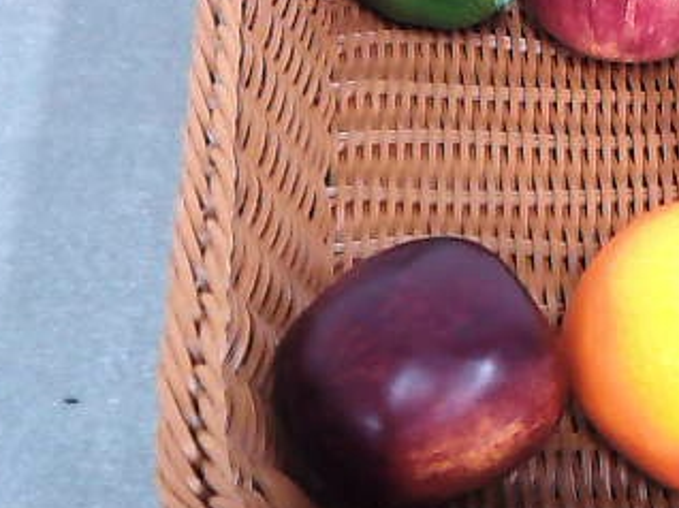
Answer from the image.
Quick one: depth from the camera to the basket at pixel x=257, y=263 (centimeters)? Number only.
24.3
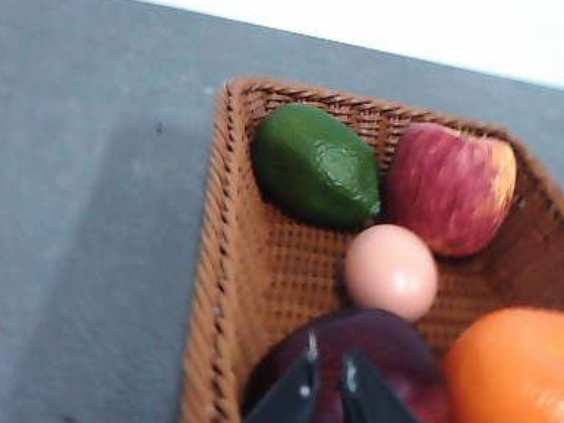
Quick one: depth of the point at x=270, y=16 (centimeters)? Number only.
70.6
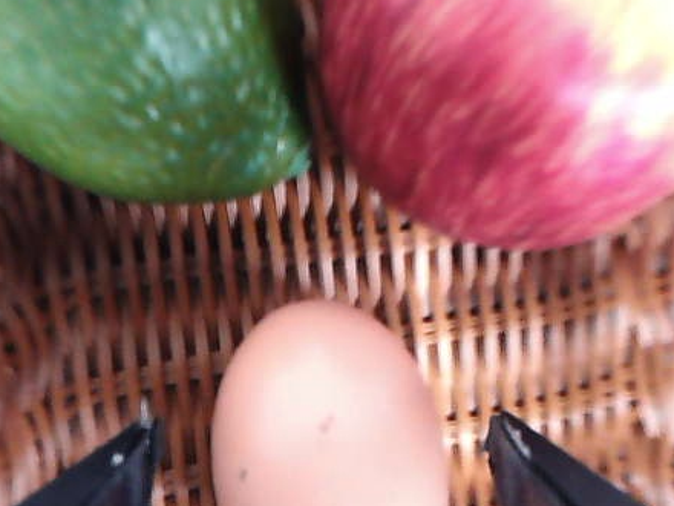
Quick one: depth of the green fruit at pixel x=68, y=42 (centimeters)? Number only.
9.8
